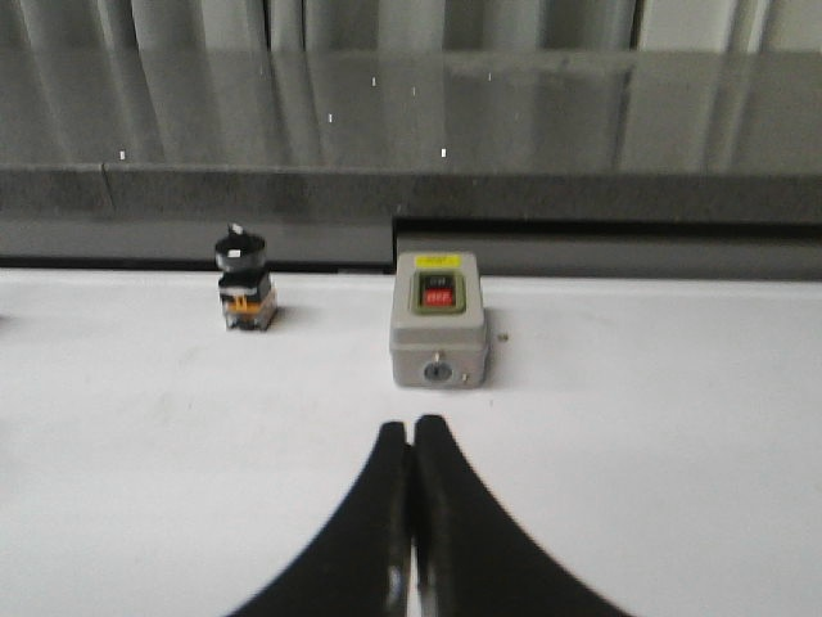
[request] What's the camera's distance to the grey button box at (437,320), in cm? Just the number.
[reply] 37.6
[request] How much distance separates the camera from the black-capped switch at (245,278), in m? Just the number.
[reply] 0.434
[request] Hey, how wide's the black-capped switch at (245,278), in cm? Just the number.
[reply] 3.4
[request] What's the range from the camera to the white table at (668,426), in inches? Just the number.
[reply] 14.5
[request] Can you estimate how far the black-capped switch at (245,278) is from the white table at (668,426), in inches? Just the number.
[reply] 11.2
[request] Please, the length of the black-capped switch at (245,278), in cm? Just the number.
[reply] 7.5
